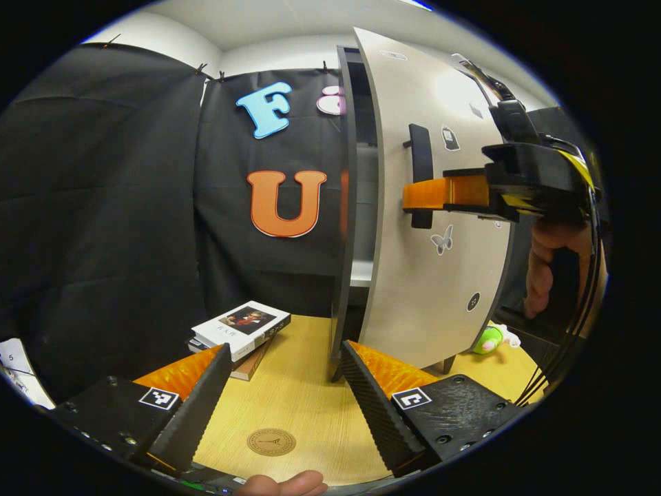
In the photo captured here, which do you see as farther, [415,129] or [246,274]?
[246,274]

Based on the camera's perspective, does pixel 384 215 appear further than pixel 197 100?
No

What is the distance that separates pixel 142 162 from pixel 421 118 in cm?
89.8

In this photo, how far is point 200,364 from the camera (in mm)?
94

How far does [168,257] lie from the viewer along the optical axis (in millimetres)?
695

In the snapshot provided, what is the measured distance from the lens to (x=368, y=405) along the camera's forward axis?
86mm

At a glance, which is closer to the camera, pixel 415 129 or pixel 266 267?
pixel 415 129

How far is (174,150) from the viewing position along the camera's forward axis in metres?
0.65

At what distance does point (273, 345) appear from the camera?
61.1cm

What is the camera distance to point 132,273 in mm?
567

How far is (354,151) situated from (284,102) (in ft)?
2.46

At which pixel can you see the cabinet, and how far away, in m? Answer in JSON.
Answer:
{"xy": [350, 207], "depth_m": 0.365}

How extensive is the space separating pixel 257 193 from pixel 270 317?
54.1 centimetres

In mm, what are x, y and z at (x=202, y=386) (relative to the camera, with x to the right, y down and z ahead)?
(-58, 78, 74)

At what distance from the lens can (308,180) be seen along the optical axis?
32.06 inches

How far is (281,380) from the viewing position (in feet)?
1.50

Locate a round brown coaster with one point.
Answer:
(271, 441)

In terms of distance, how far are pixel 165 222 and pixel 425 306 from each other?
0.89 metres

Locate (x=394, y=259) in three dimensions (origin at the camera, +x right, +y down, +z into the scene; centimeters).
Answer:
(8.3, 1.6, 27.6)
